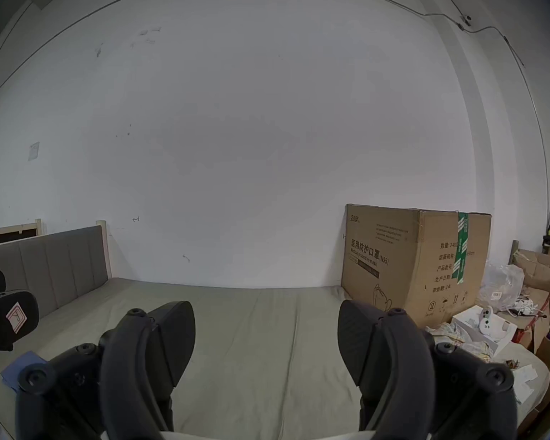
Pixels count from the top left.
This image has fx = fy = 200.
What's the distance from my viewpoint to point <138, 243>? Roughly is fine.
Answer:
42 inches.
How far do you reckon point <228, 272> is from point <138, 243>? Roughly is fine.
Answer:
It's about 23 inches.
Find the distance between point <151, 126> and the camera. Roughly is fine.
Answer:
Roughly 39 inches from the viewpoint.
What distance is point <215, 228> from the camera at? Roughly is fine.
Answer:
It's 43 inches away.
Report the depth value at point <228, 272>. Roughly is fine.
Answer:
Maybe 44 inches.
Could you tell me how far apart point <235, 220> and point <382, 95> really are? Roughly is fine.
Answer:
Estimated: 50 inches.
